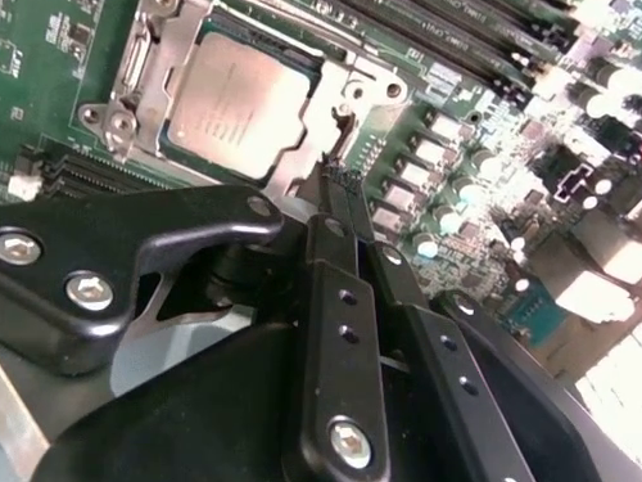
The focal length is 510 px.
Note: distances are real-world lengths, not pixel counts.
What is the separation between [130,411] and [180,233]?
0.04 m

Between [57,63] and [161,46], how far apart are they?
41mm

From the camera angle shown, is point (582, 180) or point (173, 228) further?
point (582, 180)

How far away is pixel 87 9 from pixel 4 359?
13.6cm

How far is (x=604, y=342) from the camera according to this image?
0.20 meters

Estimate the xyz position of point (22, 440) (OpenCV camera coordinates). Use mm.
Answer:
(-38, 25, 63)

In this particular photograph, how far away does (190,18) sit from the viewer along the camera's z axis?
0.16 metres

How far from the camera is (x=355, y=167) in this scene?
195 millimetres

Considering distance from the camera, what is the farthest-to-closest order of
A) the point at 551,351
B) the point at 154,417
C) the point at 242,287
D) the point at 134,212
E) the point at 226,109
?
the point at 551,351
the point at 226,109
the point at 242,287
the point at 134,212
the point at 154,417

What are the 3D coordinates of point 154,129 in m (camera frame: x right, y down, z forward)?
(-0.059, -0.040, 0.176)

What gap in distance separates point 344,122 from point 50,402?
14.1cm

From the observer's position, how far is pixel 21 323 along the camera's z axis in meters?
0.07

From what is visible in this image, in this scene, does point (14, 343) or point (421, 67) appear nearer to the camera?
point (14, 343)

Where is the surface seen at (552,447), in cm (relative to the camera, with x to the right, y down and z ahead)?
(4.2, 3.7, 9.5)

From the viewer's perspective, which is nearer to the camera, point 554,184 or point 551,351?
point 554,184

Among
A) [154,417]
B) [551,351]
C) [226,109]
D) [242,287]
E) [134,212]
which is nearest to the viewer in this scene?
[154,417]

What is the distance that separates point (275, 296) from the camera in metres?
0.11

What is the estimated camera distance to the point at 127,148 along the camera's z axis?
7.24 inches

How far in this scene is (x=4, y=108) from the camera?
0.581 ft

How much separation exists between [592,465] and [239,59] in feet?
0.47

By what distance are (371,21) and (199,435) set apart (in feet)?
0.47

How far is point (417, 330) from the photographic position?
0.10 m

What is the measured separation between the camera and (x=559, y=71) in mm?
161
